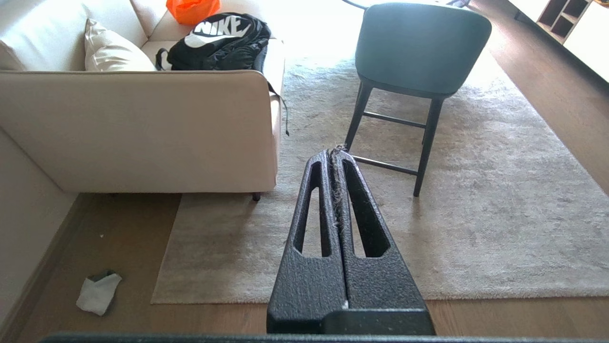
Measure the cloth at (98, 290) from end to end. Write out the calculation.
Physical span ≈ 11.5 cm
Endpoints: (83, 284), (113, 297)
Span in the image = sqrt((113 - 83)^2 + (297 - 284)^2) = 33 px
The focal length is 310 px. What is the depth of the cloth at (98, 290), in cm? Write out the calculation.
Distance = focal length * physical span / span in the image = 310 * 11.5 / 33 = 108.0 cm
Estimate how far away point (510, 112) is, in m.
1.809
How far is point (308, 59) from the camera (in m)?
2.140
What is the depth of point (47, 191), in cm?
113.9
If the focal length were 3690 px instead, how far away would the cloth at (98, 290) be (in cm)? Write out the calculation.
Distance = focal length * physical span / span in the image = 3690 * 11.5 / 33 = 1285.9 cm
